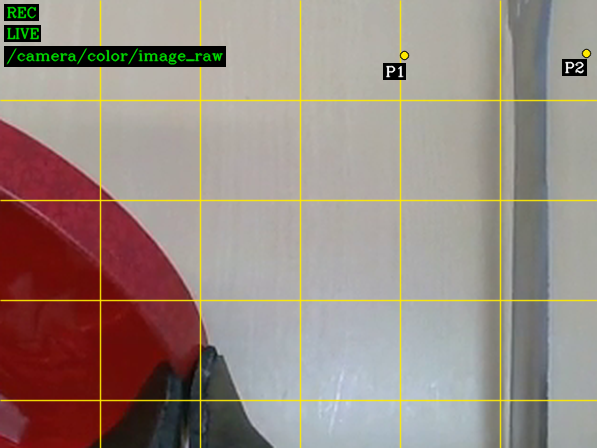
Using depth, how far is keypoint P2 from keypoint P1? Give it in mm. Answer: They're about 68 mm apart.
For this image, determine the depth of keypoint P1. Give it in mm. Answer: Looks like 279 mm.
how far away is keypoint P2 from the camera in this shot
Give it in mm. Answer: Close to 290 mm.
